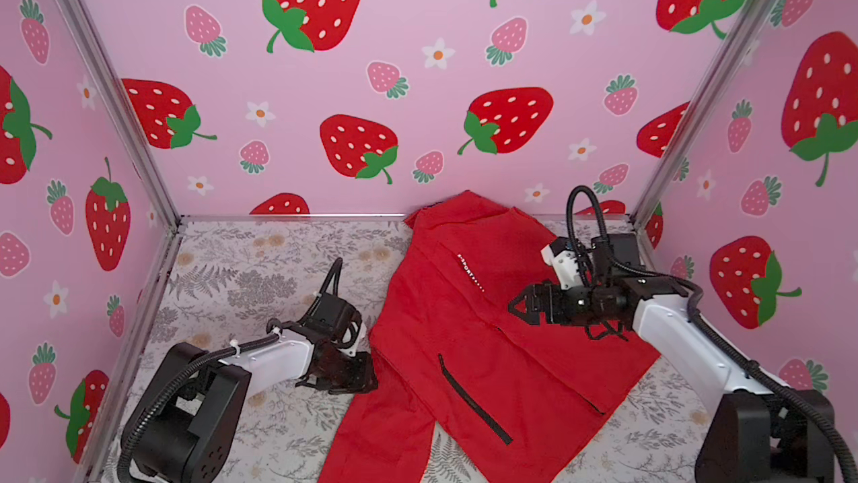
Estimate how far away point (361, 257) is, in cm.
115.8
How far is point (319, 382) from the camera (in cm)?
82.1
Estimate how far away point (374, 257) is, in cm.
115.1
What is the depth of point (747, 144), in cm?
91.7
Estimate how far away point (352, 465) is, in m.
0.843
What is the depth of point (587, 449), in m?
0.870
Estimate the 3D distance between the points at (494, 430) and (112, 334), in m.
0.784
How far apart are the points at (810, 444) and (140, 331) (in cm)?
110.9
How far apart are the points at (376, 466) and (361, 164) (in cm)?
66.1
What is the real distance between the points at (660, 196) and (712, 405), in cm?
82.2
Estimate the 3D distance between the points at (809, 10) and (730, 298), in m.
0.498
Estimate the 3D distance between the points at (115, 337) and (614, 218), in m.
1.200
